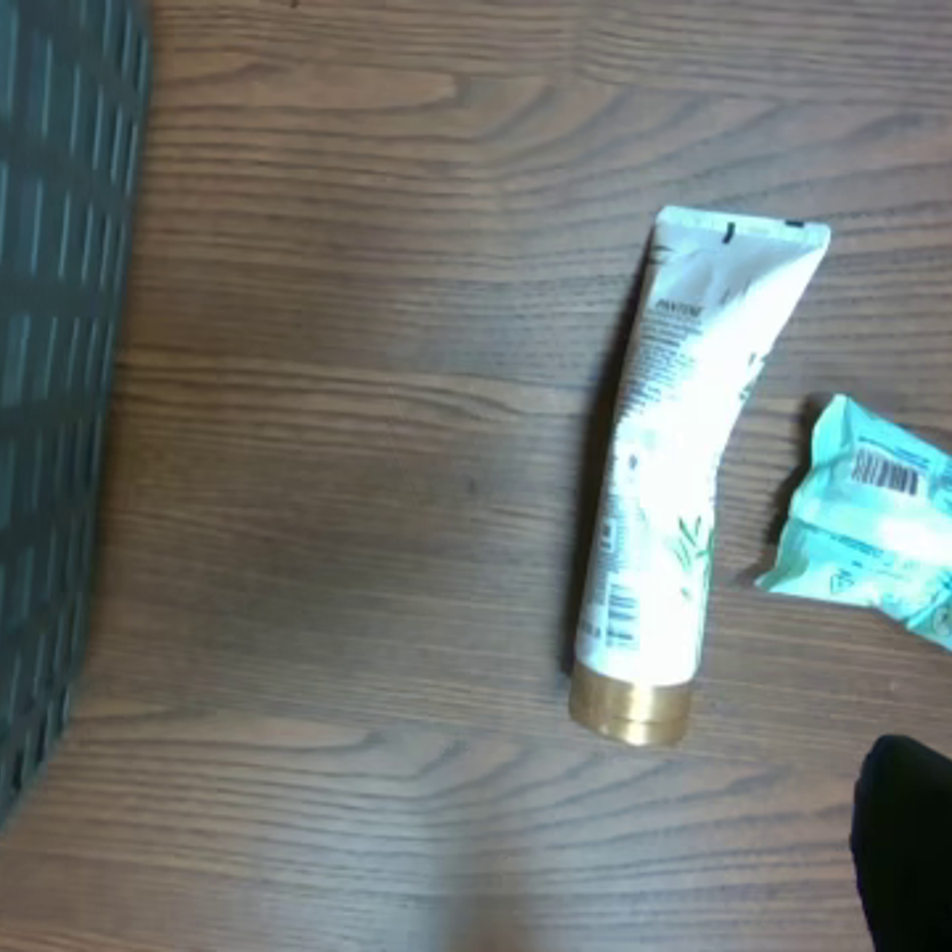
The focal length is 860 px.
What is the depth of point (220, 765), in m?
0.398
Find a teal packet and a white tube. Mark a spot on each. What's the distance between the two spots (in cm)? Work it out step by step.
Teal packet: pixel (948, 554), depth ≈ 32.0 cm
White tube: pixel (731, 268), depth ≈ 30.9 cm
Difference across the image ≈ 13.5 cm
Depth difference = 32.0 − 30.9 = 1.1 cm
Total distance = √(difference across the image² + depth difference²) = √(13.5² + 1.1²) = 13.5 cm
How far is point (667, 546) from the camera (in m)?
0.325
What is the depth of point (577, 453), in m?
0.368
